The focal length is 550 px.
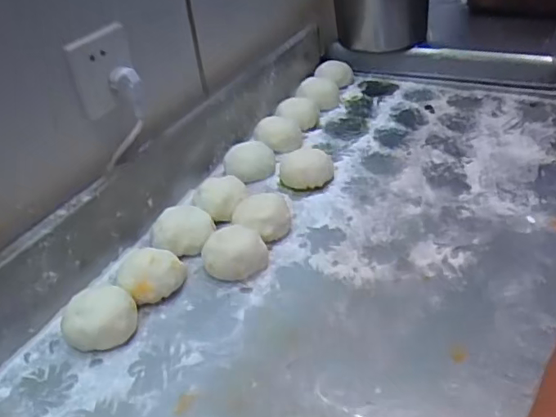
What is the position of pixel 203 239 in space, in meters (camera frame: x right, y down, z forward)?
(-0.091, 0.037, 0.670)

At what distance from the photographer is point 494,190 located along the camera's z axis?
70.8 centimetres

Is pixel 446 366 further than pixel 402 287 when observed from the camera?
No

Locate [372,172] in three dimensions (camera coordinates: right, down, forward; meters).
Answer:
(0.134, -0.052, 0.774)

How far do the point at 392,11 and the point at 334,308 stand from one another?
2.176 ft

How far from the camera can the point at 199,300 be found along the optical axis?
615mm

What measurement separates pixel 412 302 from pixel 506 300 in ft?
0.319

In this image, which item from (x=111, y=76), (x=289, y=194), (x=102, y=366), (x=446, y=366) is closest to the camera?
(x=446, y=366)

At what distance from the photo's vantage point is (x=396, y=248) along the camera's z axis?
2.119ft

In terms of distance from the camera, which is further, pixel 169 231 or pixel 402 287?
pixel 169 231

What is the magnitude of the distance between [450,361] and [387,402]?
0.072 meters

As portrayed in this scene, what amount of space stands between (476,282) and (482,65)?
0.484m

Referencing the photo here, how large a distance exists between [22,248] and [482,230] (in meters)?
0.508

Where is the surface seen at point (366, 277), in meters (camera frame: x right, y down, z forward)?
(0.100, 0.078, 0.613)

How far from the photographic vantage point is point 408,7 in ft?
3.307

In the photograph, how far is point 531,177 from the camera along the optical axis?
0.730 m

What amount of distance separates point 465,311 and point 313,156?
12.29 inches

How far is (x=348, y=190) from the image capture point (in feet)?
2.441

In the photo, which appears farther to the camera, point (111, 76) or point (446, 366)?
point (111, 76)

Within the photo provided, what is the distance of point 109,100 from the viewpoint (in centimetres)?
64.3

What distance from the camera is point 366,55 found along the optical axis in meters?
0.978

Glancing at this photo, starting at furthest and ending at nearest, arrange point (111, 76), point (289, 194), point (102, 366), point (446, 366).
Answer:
1. point (289, 194)
2. point (111, 76)
3. point (102, 366)
4. point (446, 366)

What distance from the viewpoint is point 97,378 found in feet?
1.782
